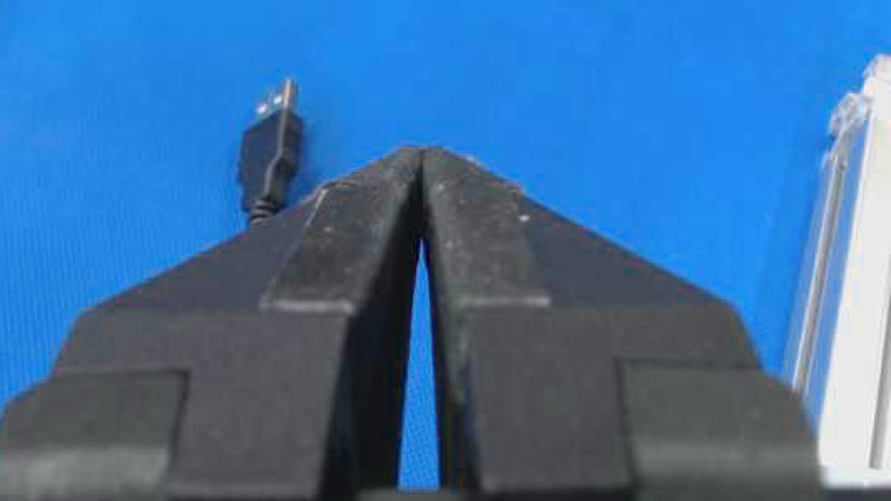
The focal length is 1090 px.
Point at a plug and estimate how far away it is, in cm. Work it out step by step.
Pixel: (271, 157)
Opposite edges: (240, 148), (302, 155)
Apparent size = sqrt((302 - 240)^2 + (155 - 148)^2) = 62 px
Physical size: about 1.7 cm
Distance from the camera = focal length * physical size / apparent size = 1090 * 1.7 / 62 = 29.9 cm
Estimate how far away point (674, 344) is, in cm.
7.6
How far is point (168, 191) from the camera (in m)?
0.275
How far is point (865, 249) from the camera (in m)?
0.272
